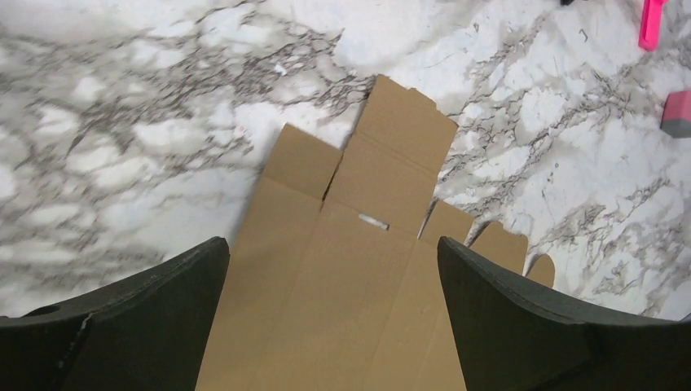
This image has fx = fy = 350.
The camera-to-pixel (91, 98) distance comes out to 8 in.
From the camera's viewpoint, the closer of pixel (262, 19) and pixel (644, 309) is pixel (262, 19).
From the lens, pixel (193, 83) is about 9 in away.
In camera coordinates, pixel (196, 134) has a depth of 9 in.
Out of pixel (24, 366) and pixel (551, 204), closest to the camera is pixel (24, 366).
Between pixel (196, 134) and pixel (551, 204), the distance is 13 in.
